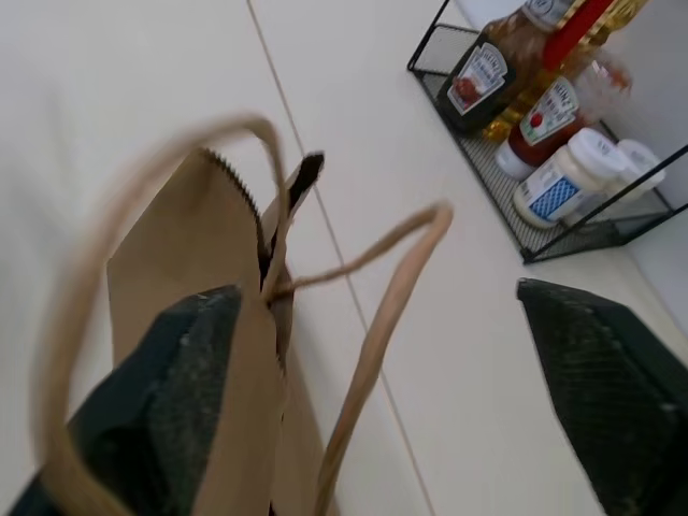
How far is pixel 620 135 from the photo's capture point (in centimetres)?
53.2

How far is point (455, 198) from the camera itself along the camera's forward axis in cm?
45.0

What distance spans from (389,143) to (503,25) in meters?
0.176

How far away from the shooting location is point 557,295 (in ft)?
0.289

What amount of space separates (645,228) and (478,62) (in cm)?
27.9

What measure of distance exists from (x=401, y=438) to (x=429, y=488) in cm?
3.5

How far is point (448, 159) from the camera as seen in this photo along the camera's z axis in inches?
19.03

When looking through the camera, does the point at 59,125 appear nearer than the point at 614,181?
Yes

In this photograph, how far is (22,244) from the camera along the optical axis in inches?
9.99

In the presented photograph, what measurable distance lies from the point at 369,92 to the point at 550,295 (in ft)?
1.474

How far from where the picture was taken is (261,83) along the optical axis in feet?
1.390

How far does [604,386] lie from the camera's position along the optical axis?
71 millimetres

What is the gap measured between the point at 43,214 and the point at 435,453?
0.988 feet

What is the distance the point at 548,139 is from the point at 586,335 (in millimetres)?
447

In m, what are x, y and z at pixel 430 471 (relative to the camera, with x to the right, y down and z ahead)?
(0.061, 0.142, 0.278)

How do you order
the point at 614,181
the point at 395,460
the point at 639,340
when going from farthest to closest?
1. the point at 614,181
2. the point at 395,460
3. the point at 639,340

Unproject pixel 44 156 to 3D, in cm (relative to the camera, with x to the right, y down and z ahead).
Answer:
(-20.3, -6.9, 29.1)

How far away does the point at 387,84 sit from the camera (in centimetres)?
51.8

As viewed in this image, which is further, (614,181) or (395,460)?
(614,181)

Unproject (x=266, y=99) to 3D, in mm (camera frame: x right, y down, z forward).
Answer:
(-70, -153, 412)

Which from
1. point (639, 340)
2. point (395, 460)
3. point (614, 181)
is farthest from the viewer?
point (614, 181)

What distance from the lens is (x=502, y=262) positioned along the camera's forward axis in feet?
1.385

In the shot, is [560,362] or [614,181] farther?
[614,181]
